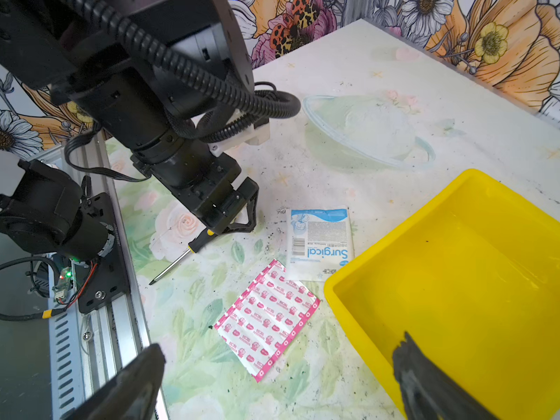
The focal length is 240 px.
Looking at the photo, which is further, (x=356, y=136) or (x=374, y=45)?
(x=374, y=45)

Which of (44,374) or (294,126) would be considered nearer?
(44,374)

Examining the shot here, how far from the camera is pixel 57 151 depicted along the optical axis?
1.795 ft

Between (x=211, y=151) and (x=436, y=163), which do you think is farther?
(x=436, y=163)

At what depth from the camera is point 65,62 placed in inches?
5.24

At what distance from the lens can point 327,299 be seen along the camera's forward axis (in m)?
0.233

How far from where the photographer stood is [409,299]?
0.290 meters

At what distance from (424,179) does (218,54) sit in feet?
1.170

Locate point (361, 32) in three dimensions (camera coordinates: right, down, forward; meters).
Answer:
(0.207, -0.420, 0.615)

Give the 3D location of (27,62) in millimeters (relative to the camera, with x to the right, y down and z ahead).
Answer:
(-134, -73, 128)

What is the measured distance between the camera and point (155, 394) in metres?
0.084

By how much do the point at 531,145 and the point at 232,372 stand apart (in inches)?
21.86

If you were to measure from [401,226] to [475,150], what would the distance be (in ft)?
0.835

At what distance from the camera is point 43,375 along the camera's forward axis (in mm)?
300

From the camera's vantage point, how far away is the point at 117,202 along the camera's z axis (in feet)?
1.420

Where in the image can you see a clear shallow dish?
(368, 127)

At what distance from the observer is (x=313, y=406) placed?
25.1 centimetres

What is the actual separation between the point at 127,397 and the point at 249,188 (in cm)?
20.3
